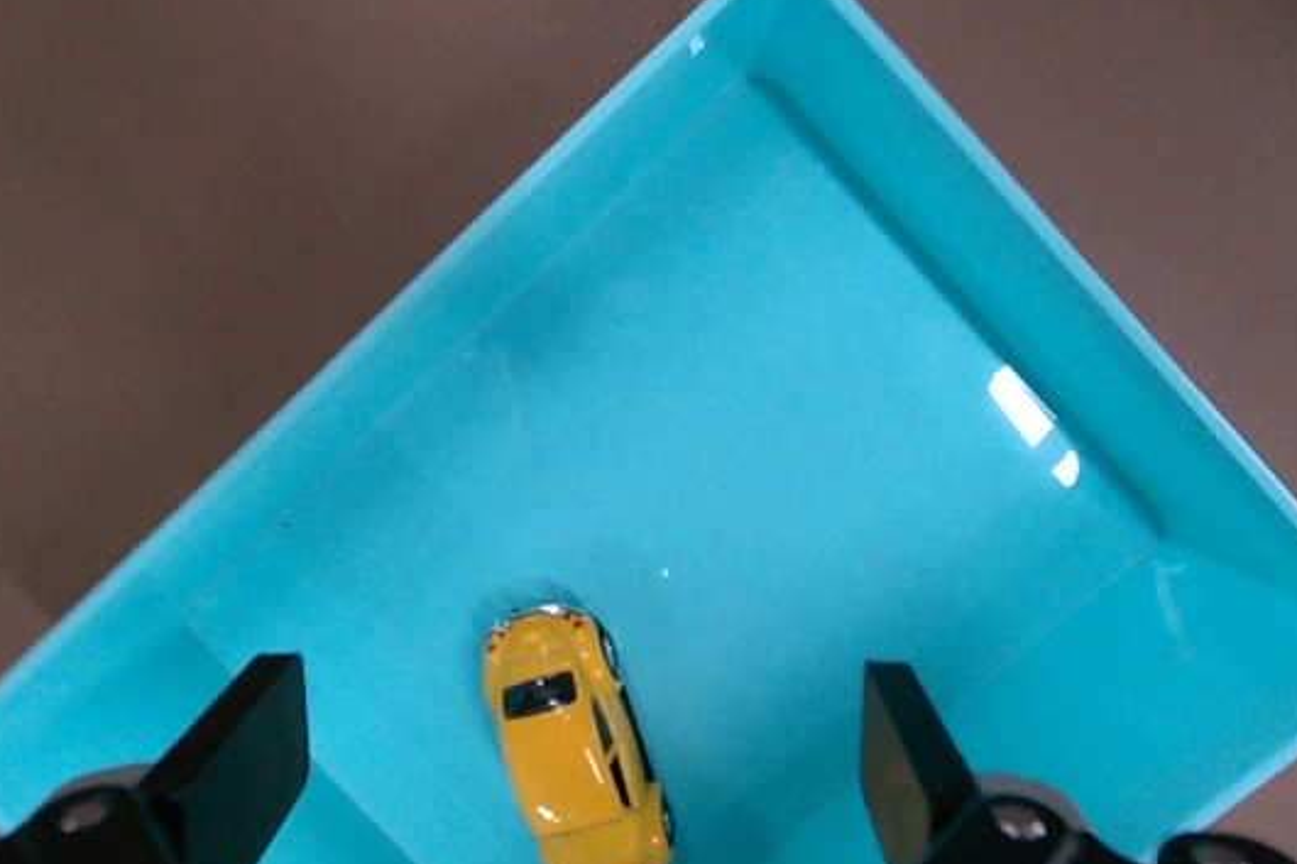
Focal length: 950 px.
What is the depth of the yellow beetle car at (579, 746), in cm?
33.1
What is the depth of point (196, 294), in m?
0.343
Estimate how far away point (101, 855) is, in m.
0.099
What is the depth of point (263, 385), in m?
0.346
